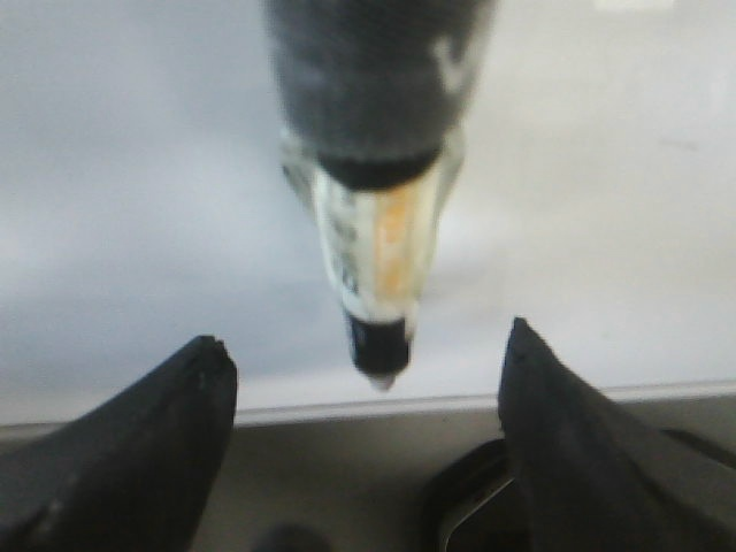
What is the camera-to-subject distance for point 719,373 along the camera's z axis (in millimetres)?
231

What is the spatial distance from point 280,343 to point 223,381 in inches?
2.87

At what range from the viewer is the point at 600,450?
0.082 metres

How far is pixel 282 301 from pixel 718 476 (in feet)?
0.367

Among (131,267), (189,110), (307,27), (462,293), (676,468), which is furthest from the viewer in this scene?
(462,293)

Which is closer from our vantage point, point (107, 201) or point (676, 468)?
point (676, 468)

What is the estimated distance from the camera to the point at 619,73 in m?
0.091

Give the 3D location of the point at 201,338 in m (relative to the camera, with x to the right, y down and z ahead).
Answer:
(-0.032, 0.017, 0.108)

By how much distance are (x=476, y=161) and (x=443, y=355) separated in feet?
0.356

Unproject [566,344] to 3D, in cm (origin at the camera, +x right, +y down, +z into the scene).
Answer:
(6.8, 3.2, 19.6)

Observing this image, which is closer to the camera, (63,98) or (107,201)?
(63,98)

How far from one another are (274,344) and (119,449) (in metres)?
0.106

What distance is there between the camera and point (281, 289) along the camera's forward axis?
0.150 m

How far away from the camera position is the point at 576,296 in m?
0.162

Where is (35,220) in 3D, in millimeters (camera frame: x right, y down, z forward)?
(-69, -6, 118)

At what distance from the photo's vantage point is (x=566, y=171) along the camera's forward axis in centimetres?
11.2

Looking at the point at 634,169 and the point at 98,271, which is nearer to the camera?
the point at 634,169

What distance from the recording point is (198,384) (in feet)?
0.332

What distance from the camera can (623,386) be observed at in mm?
244

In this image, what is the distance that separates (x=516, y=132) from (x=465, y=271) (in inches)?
2.06

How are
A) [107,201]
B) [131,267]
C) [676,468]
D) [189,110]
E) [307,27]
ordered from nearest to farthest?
[307,27], [676,468], [189,110], [107,201], [131,267]

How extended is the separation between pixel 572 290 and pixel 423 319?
0.143 feet

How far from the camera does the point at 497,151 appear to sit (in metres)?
0.106
